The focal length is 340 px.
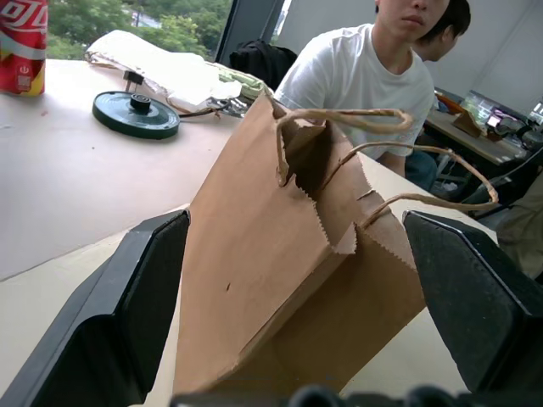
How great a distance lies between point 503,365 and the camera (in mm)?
65

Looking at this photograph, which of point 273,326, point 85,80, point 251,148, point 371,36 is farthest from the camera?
point 371,36

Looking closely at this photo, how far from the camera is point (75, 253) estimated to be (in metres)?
0.265

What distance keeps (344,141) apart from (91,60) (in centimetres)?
58.0

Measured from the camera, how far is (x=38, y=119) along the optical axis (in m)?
0.394

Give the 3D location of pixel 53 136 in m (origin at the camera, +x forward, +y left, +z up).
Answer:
(0.377, 0.247, 0.079)

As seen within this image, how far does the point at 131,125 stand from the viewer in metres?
0.438

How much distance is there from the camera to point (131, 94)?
502mm

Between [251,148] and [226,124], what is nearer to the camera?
[251,148]

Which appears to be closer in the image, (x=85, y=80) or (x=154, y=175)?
(x=154, y=175)

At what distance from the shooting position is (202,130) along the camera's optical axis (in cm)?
54.8

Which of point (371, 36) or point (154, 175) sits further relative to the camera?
point (371, 36)

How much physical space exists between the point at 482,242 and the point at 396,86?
912 mm

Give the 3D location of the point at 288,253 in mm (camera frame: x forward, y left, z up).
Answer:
(125, -7, -18)

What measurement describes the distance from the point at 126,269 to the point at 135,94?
1.566 ft

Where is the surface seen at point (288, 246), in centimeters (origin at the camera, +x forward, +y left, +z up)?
(12.7, -0.7, -1.5)

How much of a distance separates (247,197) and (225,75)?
1.812ft

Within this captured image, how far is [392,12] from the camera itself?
79.8 centimetres

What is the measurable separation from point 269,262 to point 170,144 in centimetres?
37.6

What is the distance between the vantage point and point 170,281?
8.5cm

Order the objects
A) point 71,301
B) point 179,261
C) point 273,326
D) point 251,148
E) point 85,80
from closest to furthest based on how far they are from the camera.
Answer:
point 71,301, point 179,261, point 273,326, point 251,148, point 85,80

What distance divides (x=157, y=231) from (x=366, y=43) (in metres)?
0.934

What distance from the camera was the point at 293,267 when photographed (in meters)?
0.119
